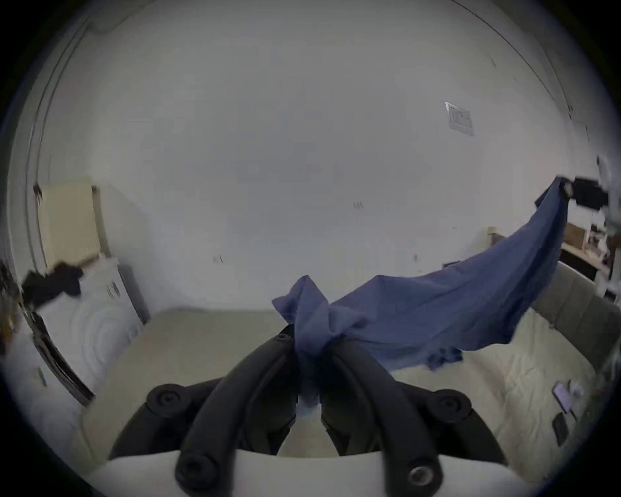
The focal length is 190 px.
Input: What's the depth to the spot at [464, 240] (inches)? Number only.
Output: 34.4
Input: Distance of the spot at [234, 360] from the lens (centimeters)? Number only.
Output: 54.4
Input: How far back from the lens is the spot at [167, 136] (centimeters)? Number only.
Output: 59.0
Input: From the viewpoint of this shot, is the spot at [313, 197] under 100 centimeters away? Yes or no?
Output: yes
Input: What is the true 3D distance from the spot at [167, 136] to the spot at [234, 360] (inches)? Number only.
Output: 38.6
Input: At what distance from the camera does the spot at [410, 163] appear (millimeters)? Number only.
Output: 723
